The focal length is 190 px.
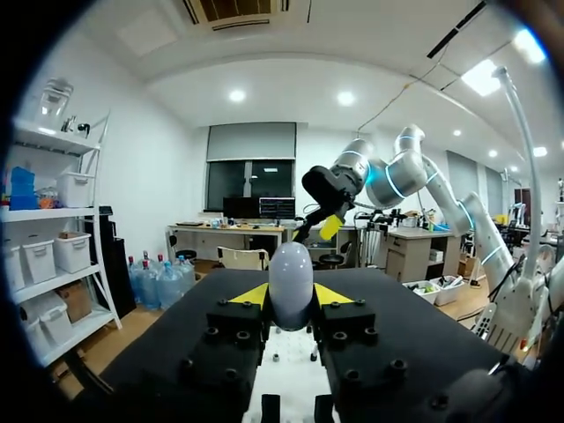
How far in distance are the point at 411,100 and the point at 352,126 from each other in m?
1.245

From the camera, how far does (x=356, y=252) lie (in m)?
2.682

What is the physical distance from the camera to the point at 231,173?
3.044 meters

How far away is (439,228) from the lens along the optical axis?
185.6 cm

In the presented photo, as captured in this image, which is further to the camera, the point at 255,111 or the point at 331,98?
the point at 255,111

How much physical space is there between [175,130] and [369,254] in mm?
3505

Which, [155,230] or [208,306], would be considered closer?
[208,306]

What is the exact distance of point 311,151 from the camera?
116.60 inches

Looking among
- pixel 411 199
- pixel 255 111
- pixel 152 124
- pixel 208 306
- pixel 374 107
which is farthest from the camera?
pixel 411 199

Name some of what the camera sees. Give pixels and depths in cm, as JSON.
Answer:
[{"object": "case", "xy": [291, 284], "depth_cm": 9.3}]

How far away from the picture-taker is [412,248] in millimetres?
1558

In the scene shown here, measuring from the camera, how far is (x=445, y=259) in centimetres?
156.1

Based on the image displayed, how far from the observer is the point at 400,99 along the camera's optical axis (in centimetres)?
178.5

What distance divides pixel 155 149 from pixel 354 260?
331.2 cm

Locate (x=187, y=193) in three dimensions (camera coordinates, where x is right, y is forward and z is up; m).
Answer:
(-1.759, 2.806, 0.370)

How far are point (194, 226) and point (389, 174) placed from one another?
2.466 metres

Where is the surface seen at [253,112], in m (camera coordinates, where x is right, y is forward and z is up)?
(-0.568, 2.494, 1.574)

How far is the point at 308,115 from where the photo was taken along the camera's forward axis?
262.1 centimetres
